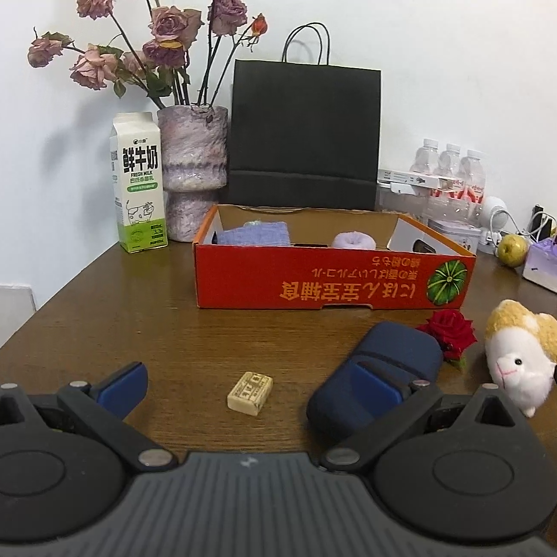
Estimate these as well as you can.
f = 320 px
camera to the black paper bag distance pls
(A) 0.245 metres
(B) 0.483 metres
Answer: (B) 0.483 metres
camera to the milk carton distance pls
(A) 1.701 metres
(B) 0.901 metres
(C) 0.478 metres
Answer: (C) 0.478 metres
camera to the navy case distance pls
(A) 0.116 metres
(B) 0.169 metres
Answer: (A) 0.116 metres
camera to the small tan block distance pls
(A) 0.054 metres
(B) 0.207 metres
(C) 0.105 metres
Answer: (B) 0.207 metres
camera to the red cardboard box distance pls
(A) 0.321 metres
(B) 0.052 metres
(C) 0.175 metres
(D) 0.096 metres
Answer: (A) 0.321 metres
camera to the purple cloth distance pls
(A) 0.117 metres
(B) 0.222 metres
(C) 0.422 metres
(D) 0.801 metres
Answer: (C) 0.422 metres
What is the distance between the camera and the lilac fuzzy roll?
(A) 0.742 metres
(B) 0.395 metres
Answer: (B) 0.395 metres
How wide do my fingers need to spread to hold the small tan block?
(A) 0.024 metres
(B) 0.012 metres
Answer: (A) 0.024 metres
